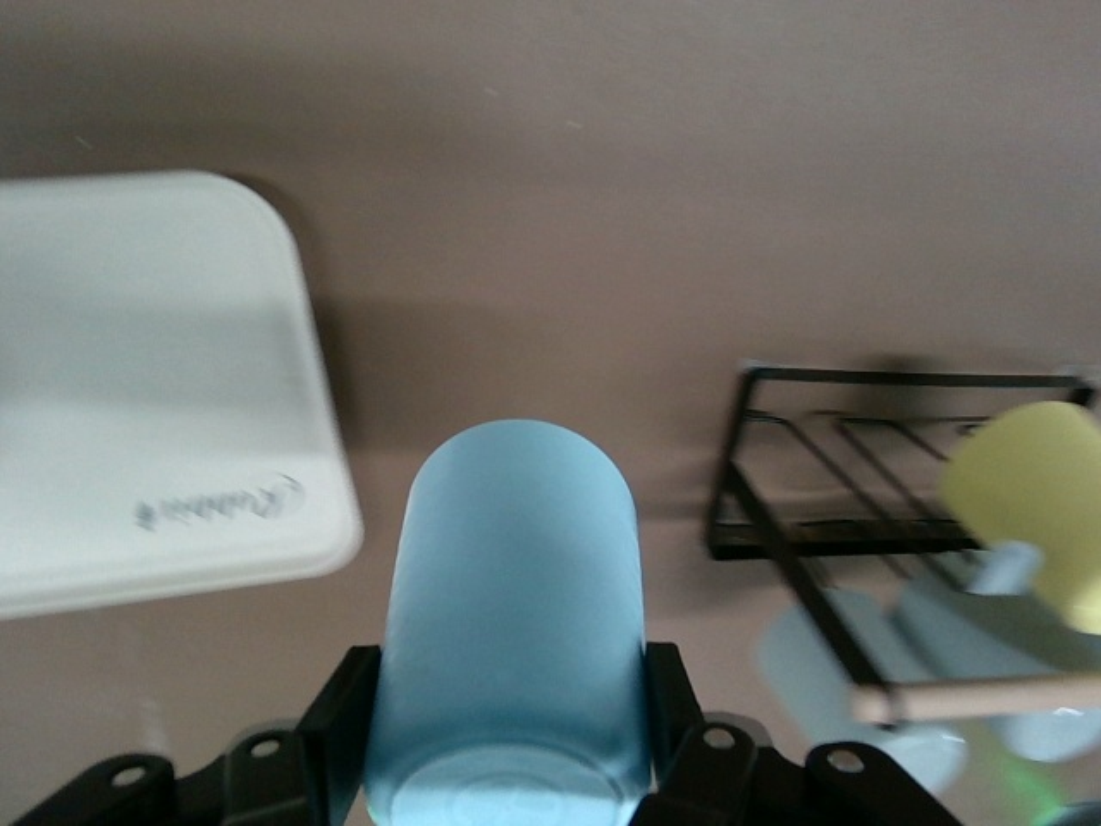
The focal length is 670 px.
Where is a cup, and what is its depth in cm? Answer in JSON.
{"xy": [510, 721], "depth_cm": 11.6}
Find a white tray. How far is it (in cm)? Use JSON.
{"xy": [174, 463], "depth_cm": 34.7}
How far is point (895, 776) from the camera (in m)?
0.101
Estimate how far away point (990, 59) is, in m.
0.313
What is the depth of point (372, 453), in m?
0.366
